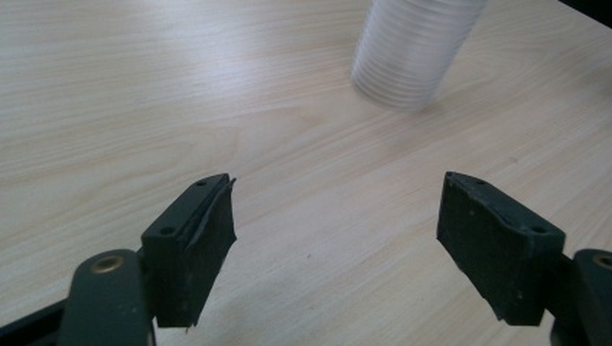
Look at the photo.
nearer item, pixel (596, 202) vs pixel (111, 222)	pixel (111, 222)
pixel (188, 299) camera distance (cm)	7
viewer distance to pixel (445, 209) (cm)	10
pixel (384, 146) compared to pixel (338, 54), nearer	pixel (384, 146)
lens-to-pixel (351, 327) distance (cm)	14
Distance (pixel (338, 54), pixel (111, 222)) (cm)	22
